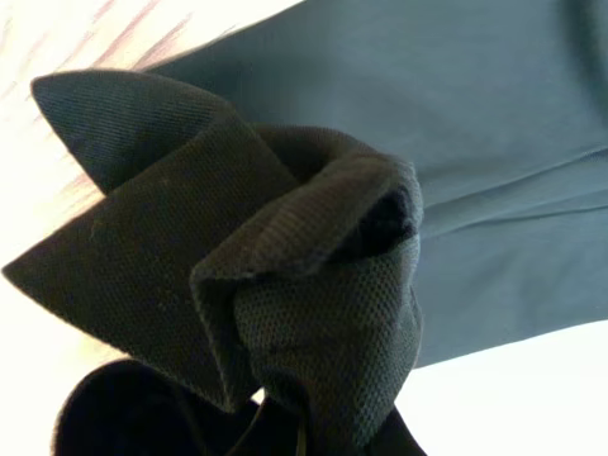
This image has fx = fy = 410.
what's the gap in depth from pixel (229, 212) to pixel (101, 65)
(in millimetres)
65 millimetres
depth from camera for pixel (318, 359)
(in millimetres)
78 millimetres
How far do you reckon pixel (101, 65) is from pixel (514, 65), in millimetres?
195 millimetres
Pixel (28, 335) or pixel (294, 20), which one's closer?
Pixel (294, 20)
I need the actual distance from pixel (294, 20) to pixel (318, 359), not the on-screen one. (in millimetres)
163 millimetres
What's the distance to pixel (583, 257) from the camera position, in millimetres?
232 millimetres
